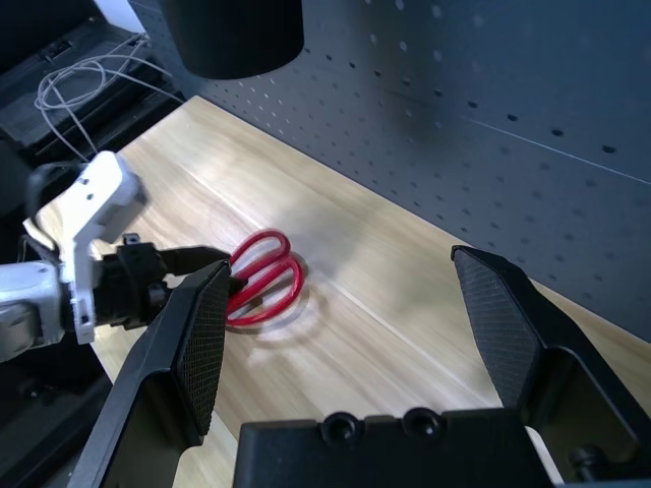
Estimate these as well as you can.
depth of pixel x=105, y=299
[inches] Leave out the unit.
10.6
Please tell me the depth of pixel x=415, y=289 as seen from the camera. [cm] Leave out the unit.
33.6
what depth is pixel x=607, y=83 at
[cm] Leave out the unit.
16.6
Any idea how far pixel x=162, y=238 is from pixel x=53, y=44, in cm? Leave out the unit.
92.6
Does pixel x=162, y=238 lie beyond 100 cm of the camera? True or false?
false
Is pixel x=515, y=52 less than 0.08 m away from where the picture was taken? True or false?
false
